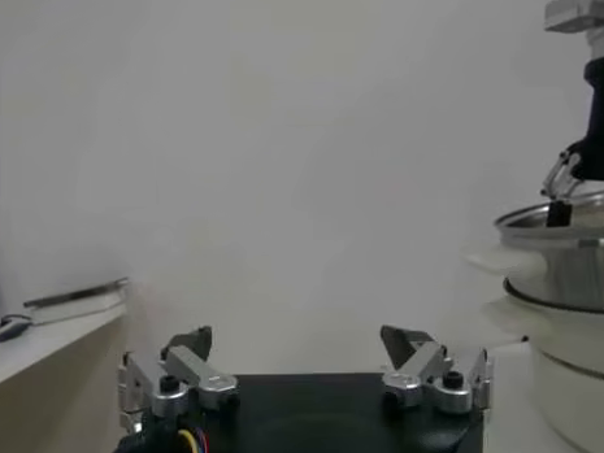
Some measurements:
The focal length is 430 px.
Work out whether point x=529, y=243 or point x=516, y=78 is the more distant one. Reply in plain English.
I'd go with point x=516, y=78.
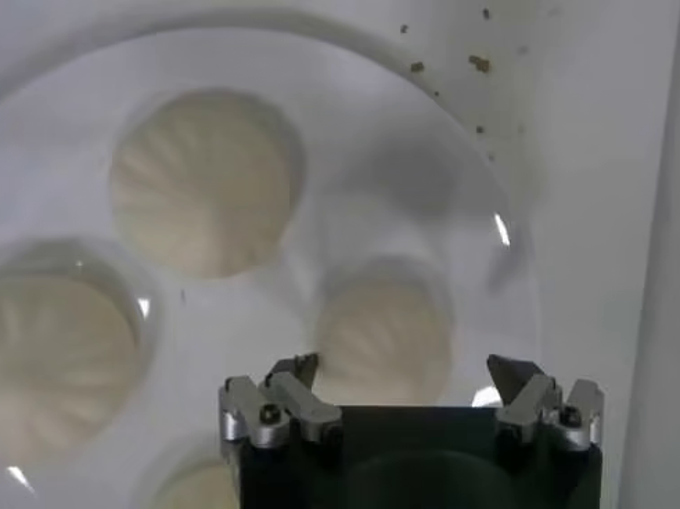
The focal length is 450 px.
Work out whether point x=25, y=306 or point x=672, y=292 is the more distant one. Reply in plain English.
I'd go with point x=672, y=292.
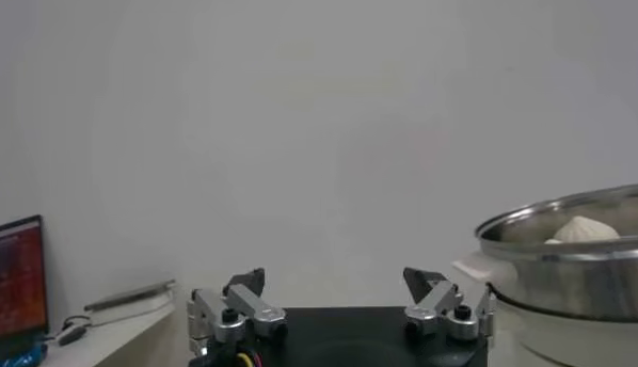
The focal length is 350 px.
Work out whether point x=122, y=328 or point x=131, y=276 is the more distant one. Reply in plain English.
I'd go with point x=131, y=276.
